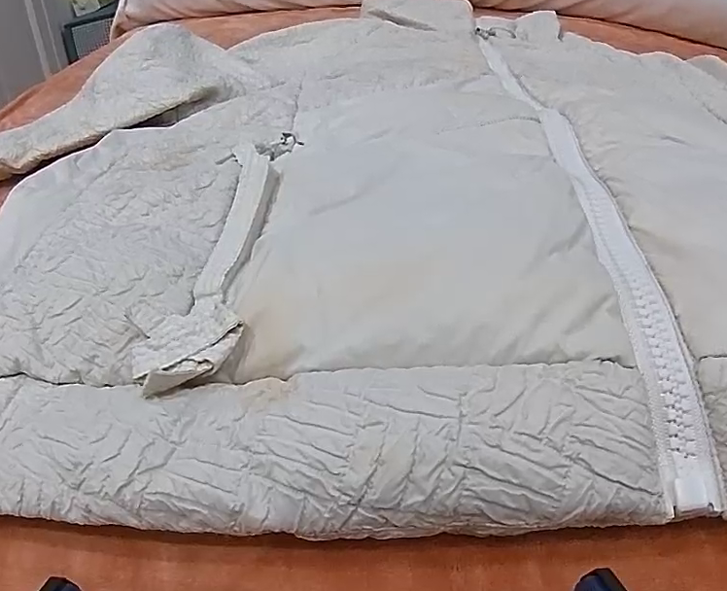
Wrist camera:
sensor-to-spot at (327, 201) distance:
22.0 cm
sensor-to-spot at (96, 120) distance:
40.3 cm
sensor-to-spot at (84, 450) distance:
14.4 cm
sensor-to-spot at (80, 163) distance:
31.7 cm
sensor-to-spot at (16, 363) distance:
17.3 cm
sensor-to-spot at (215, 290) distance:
18.3 cm
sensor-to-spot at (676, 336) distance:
15.4 cm
